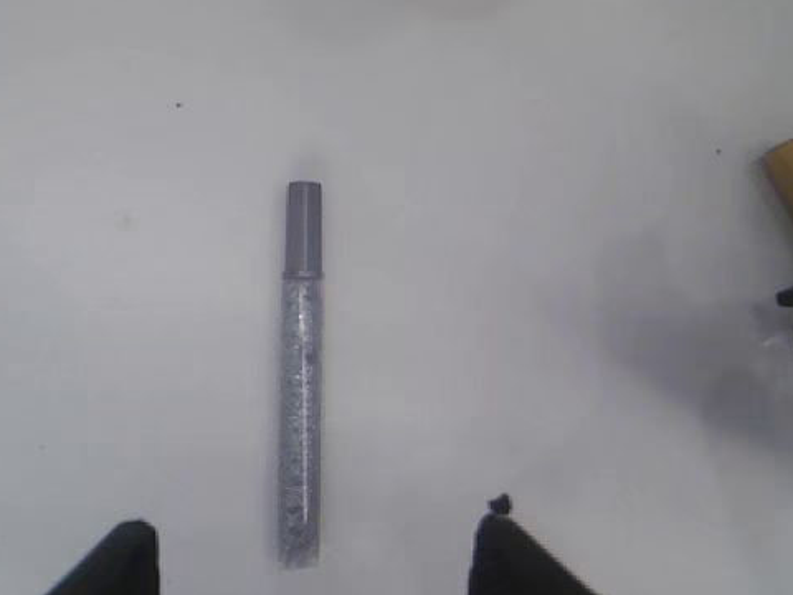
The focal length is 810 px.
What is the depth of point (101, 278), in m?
0.273
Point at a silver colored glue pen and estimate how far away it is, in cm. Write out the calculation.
Position in the image: (301, 323)
Endpoints: (298, 567), (303, 182)
Size in pixels = √((303 - 298)² + (567 - 182)²) = 385 px
Actual size ≈ 12.9 cm
Depth = focal length · actual size / size in pixels = 810 · 12.9 / 385 = 27.1 cm
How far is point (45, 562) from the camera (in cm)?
27.3
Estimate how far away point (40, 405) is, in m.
0.272
